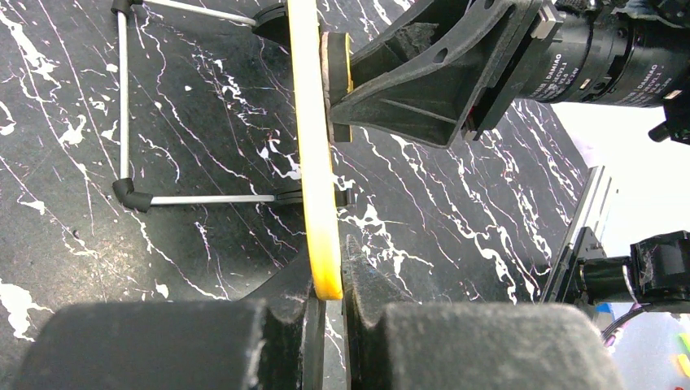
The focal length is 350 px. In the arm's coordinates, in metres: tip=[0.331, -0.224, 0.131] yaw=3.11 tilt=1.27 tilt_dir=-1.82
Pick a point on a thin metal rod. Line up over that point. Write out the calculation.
Thin metal rod: at (236, 16)
Going straight down, the gripper lands at: (236, 271)
Offset right in the picture ≈ -0.024 m
Offset up in the picture ≈ 0.212 m
Picture right, in the arm's axes = (cos(yaw), sin(yaw)) = (cos(3.11), sin(3.11)) = (-1.000, 0.032)
Picture up, in the arm's axes = (-sin(yaw), cos(yaw)) = (-0.032, -1.000)
Move = offset right × picture right + offset up × picture up = -0.024 × (-1.000, 0.032) + 0.212 × (-0.032, -1.000) = (0.017, -0.213) m
Target = tip + move = (0.331, -0.224) + (0.017, -0.213) = (0.348, -0.437) m
Distance to move = √(0.017² + (-0.213)²) = 0.214 m
Already lined up (within 0.02 m)? 0.214 ≥ 0.02, so no
